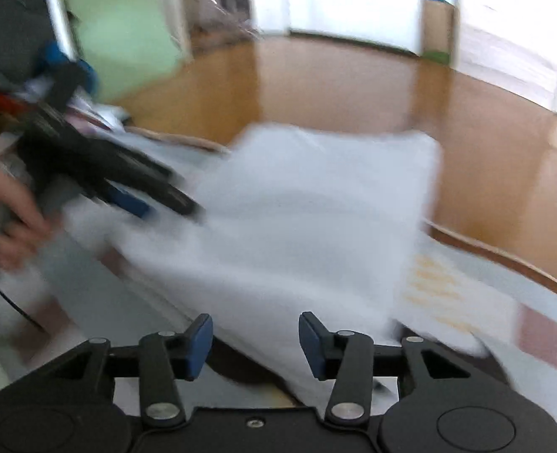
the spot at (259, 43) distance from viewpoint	48.1 in
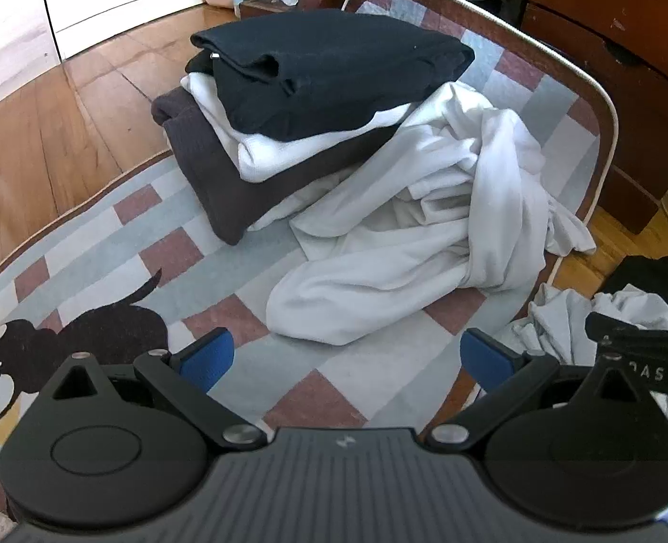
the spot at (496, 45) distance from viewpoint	15.4 in
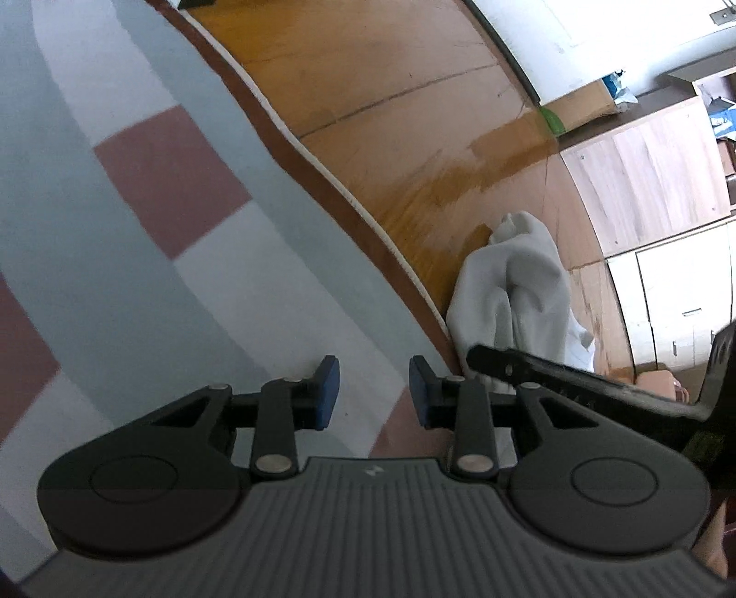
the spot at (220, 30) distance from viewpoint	6.7 in
